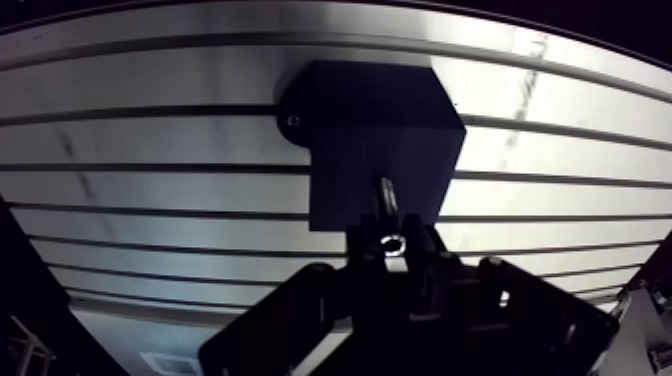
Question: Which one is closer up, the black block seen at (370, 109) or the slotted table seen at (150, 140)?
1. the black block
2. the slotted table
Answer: 1. the black block

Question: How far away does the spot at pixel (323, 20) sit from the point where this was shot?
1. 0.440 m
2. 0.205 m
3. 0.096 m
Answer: 2. 0.205 m

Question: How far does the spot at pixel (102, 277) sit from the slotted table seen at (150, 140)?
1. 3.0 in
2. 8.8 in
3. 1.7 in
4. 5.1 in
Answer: 2. 8.8 in

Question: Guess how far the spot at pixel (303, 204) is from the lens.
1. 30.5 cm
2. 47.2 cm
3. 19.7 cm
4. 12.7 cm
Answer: 1. 30.5 cm

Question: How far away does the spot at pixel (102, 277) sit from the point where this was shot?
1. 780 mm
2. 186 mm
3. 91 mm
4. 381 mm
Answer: 4. 381 mm

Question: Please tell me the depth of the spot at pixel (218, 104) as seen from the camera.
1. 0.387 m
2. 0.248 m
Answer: 2. 0.248 m

